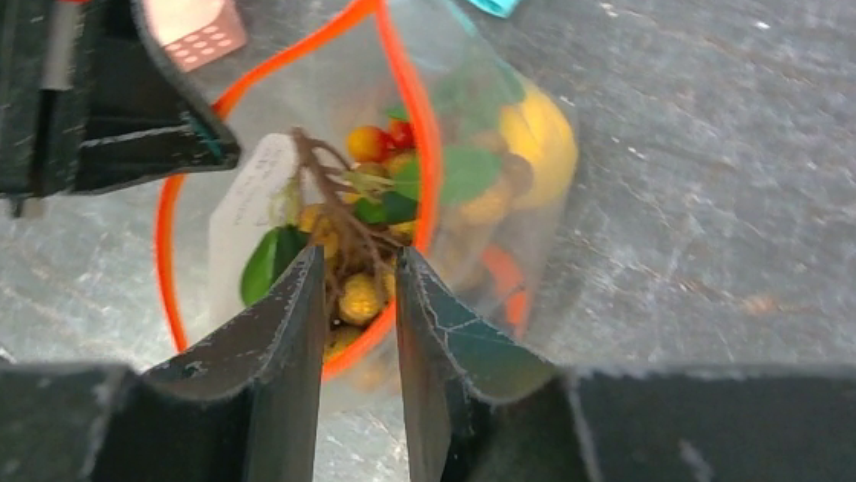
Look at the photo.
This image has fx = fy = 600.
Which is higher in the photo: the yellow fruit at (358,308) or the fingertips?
In the photo, the fingertips appear higher than the yellow fruit at (358,308).

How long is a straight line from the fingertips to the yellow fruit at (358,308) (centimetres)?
The yellow fruit at (358,308) is located 13.6 cm from the end effector's fingertips.

